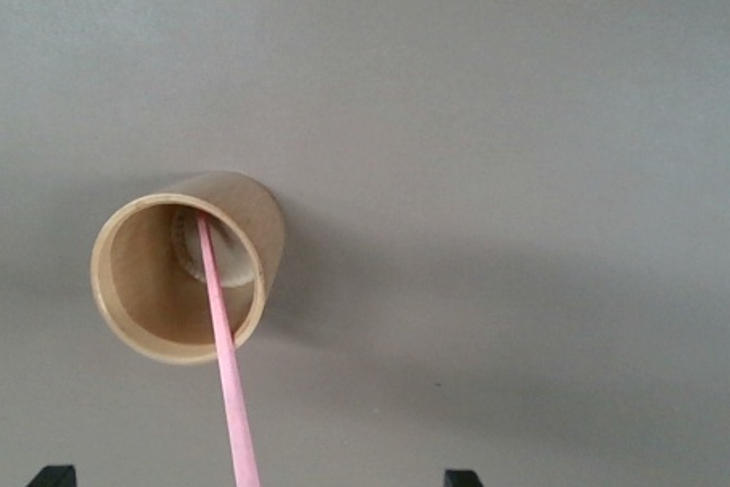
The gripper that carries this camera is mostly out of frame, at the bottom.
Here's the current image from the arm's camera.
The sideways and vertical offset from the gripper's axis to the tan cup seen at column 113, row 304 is 8.1 centimeters left and 2.2 centimeters up.
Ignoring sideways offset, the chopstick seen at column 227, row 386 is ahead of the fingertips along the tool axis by 10.3 centimeters.
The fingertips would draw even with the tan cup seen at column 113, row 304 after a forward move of 13.6 centimeters.
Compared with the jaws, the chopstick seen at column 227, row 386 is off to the left.
